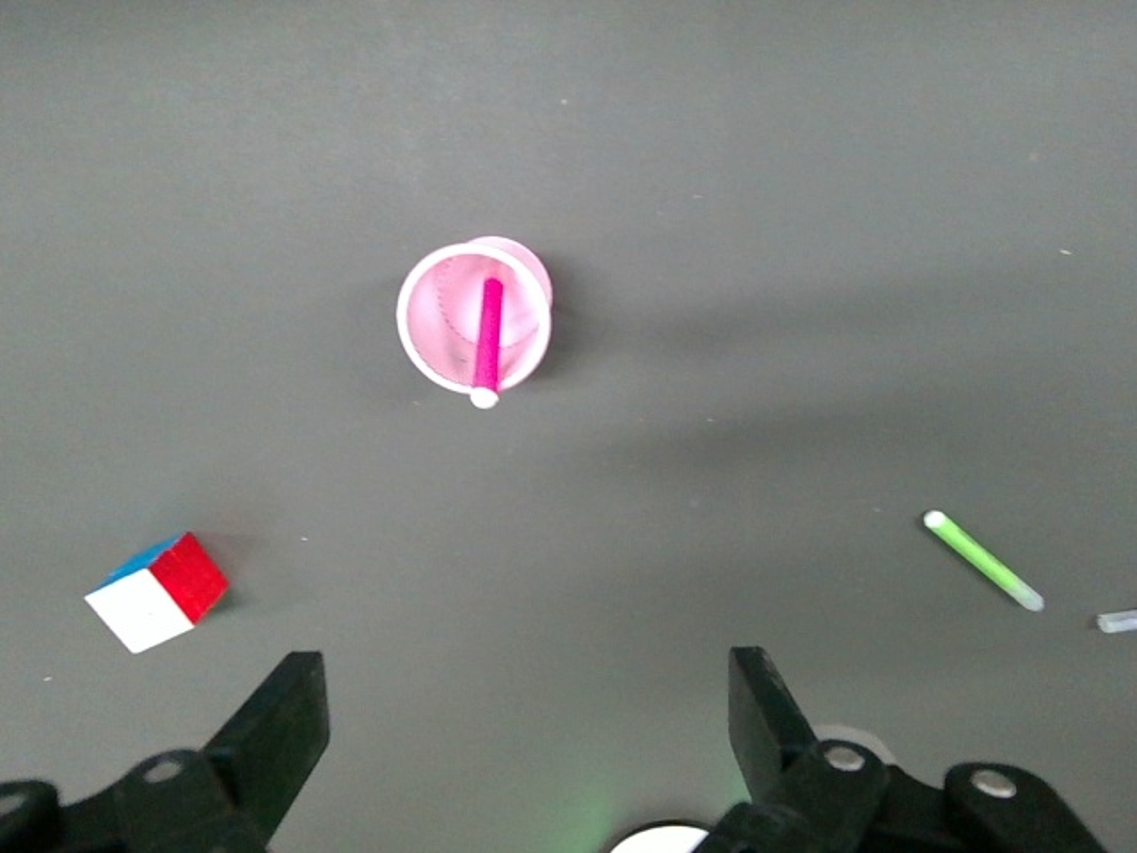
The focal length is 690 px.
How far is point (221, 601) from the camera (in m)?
0.59
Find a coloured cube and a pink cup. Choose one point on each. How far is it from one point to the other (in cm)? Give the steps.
Coloured cube: pixel (164, 590), depth ≈ 52.3 cm
Pink cup: pixel (445, 311), depth ≈ 49.8 cm
Difference across the image ≈ 30.3 cm
Depth difference = 52.3 - 49.8 = 2.5 cm
Distance = sqrt(difference across the image^2 + depth difference^2) = sqrt(30.3^2 + 2.5^2) = 30.4 cm
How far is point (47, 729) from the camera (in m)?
0.65
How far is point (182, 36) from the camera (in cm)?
44.4
